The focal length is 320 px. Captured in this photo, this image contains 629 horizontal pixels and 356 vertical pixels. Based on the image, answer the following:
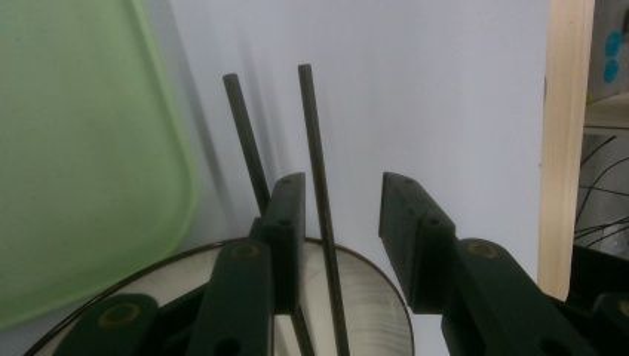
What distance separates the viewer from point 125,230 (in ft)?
0.387

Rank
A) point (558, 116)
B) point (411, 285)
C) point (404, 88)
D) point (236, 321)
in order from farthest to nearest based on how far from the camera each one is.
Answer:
1. point (558, 116)
2. point (404, 88)
3. point (411, 285)
4. point (236, 321)

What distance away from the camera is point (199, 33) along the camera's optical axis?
0.119m

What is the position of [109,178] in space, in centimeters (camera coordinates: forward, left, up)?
(11.3, 7.2, 0.0)

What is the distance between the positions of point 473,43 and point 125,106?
17.8 cm

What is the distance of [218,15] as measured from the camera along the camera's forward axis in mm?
121

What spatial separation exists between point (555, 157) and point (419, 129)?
0.588ft

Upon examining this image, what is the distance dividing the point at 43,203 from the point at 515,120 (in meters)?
0.249

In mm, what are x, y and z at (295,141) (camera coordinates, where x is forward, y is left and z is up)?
(145, 8, 16)

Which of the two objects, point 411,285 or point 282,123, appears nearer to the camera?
point 411,285

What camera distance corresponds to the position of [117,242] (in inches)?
4.62

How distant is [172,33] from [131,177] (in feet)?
0.176

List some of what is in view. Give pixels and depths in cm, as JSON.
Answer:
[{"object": "plate", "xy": [370, 312], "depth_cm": 16.1}]

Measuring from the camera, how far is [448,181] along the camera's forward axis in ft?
0.636

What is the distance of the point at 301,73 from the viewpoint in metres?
0.138

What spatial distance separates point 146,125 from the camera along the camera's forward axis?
0.114m

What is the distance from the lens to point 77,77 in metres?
0.104

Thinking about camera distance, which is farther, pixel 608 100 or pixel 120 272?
pixel 608 100
